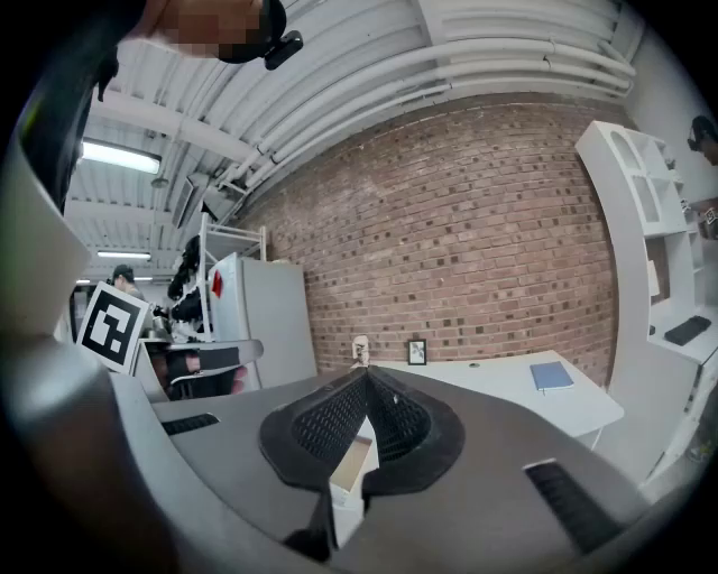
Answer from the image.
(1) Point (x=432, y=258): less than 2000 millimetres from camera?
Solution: yes
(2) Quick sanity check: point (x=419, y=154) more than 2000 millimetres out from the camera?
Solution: no
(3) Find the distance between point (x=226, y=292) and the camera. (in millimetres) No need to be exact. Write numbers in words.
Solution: eight hundred fourteen millimetres
